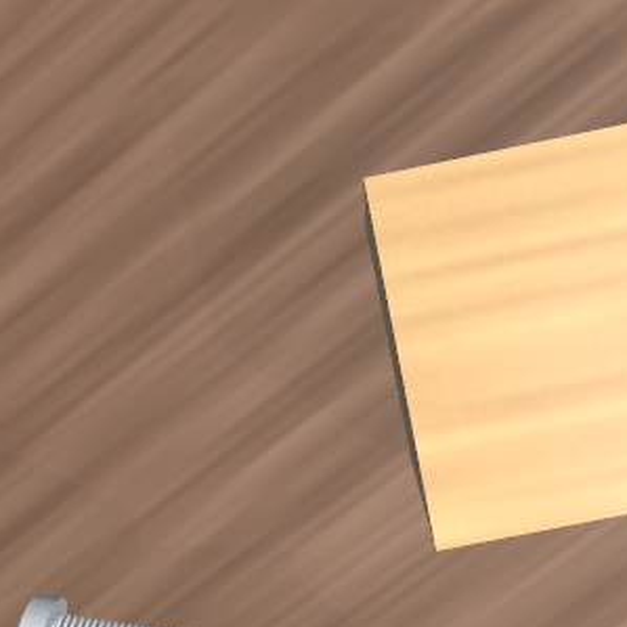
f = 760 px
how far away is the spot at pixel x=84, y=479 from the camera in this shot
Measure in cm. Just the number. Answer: 14.6
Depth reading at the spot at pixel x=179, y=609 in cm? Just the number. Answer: 14.5
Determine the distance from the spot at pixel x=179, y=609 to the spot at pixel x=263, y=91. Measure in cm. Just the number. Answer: 9.8
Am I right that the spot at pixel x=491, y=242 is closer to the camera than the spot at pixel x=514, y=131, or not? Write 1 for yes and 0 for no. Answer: 1
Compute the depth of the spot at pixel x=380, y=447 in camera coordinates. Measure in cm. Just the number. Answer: 14.2
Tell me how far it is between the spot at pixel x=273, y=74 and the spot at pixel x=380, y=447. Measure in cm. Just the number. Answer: 7.0
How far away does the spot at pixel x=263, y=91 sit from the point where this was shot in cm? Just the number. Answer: 14.3
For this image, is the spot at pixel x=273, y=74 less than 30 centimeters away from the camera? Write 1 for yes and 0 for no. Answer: 1
